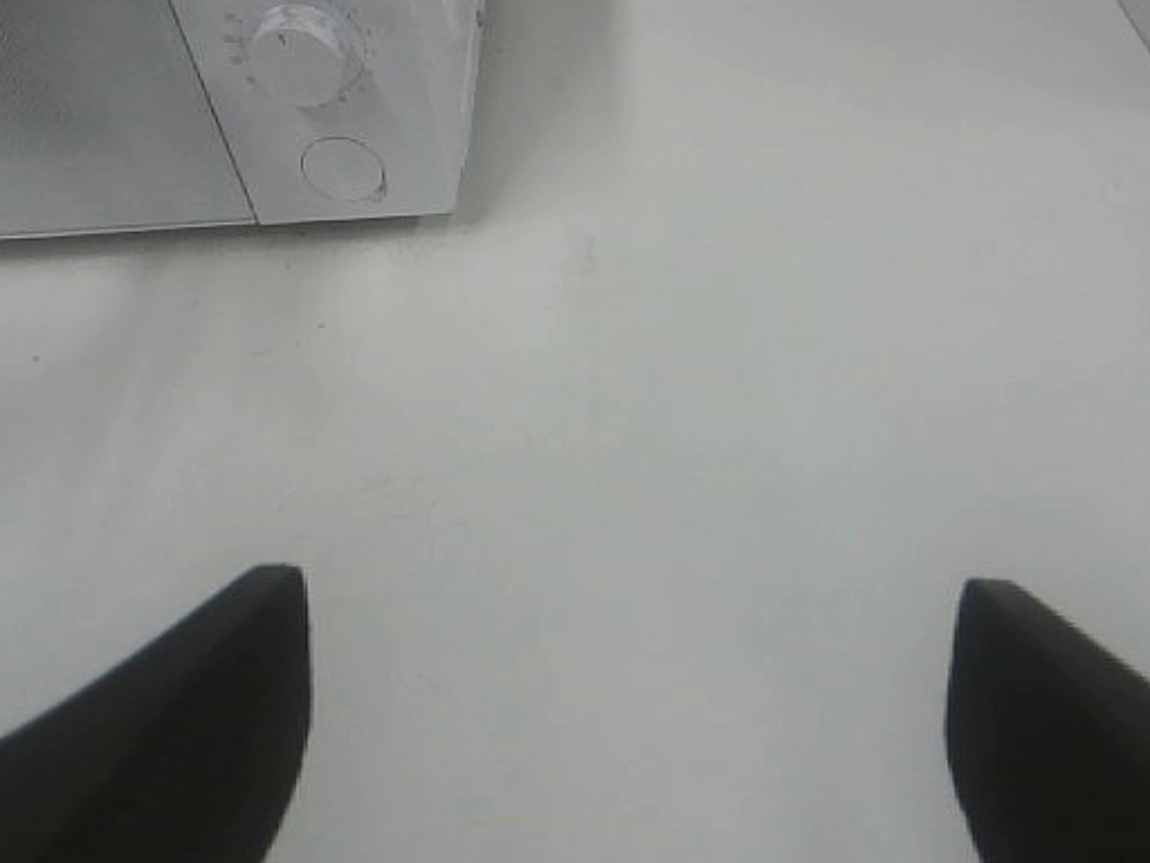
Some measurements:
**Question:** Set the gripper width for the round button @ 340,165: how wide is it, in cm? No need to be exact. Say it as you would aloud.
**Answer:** Three centimetres.

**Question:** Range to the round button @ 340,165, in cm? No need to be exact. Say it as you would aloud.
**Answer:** Forty-nine centimetres.

